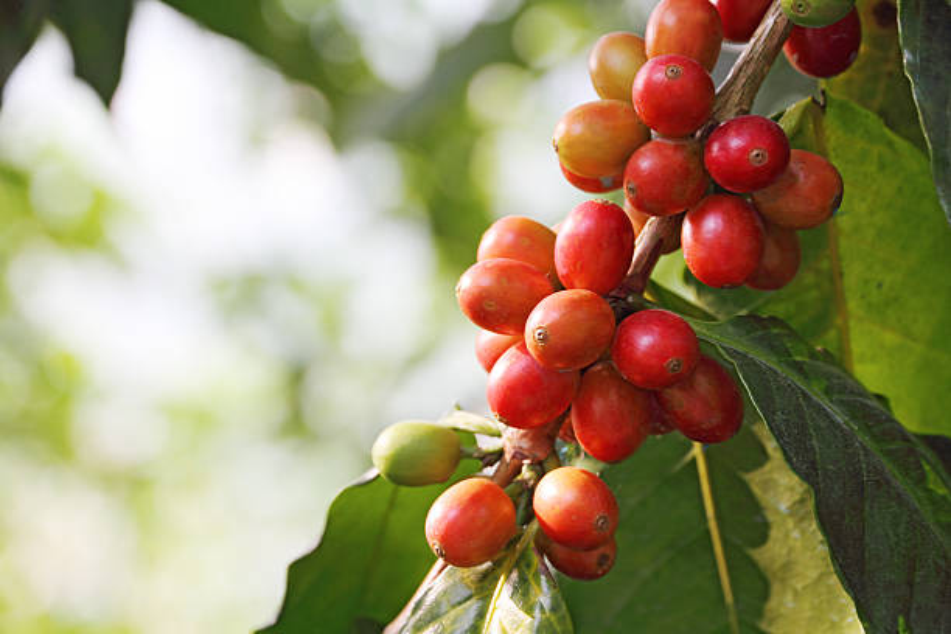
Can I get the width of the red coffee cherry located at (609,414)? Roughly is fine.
12 mm.
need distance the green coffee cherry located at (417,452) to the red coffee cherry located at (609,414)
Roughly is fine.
34 mm.
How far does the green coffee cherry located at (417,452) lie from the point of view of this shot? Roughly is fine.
217 mm.
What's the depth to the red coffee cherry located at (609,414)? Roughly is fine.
203 mm.
